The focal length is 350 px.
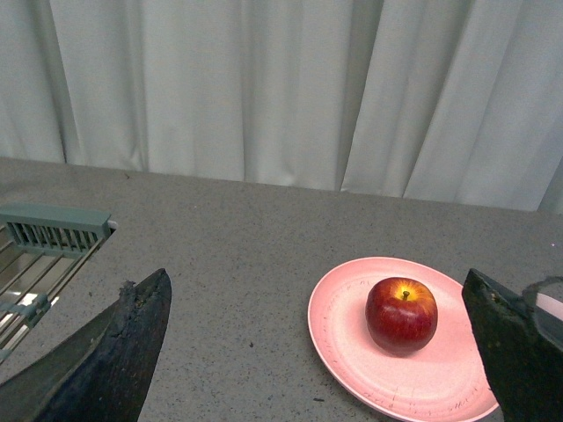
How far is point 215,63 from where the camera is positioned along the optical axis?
615mm

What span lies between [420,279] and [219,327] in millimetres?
280

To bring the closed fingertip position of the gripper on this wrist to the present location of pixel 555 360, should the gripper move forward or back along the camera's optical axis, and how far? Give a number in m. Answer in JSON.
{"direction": "back", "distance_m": 0.033}

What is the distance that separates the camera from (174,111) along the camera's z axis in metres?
0.678

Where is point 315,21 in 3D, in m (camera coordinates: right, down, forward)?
(0.056, -0.313, 0.561)

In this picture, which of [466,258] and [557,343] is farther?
[466,258]

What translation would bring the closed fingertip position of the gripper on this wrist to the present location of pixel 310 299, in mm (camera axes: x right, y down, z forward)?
(29, 94, 372)

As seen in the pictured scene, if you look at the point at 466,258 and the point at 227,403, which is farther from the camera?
the point at 466,258

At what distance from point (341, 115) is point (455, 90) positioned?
192 millimetres

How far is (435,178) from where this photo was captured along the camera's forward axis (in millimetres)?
683

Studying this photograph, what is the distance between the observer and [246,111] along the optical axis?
67.1 centimetres

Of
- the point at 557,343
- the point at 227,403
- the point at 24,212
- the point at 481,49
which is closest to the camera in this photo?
the point at 557,343

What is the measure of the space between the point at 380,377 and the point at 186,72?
575 millimetres

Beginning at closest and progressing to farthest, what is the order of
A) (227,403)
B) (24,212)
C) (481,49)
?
(227,403) < (481,49) < (24,212)

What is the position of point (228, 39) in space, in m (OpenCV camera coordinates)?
(-0.089, -0.300, 0.591)

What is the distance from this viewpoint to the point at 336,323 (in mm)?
433

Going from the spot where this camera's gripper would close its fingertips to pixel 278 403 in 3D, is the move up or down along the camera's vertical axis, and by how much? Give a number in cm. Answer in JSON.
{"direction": "down", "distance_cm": 17.1}

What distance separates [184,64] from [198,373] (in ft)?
1.681

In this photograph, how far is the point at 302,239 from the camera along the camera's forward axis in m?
0.586

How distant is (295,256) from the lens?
1.798ft

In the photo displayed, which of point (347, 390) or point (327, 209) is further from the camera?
point (327, 209)

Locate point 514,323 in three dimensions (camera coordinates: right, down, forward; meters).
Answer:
(0.053, 0.024, 0.079)

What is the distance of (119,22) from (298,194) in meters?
0.449

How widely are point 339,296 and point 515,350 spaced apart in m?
0.396

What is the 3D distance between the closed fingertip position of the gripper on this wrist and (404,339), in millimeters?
308

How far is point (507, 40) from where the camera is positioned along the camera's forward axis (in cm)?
54.0

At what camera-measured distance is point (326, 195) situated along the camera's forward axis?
711mm
